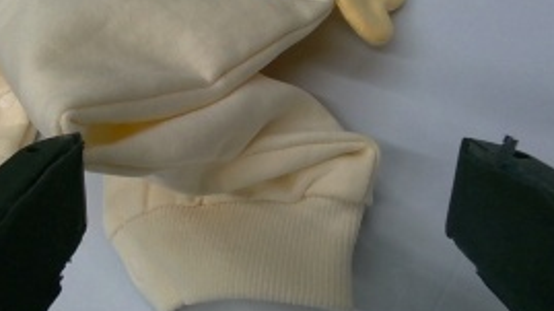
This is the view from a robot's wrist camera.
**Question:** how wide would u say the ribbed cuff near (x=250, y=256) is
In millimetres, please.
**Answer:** It measures about 30 mm.

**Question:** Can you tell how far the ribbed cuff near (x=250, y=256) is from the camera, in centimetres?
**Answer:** 14.6 cm or so.

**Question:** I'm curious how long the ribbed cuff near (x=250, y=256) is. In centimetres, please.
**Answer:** I'd say 7.9 cm.

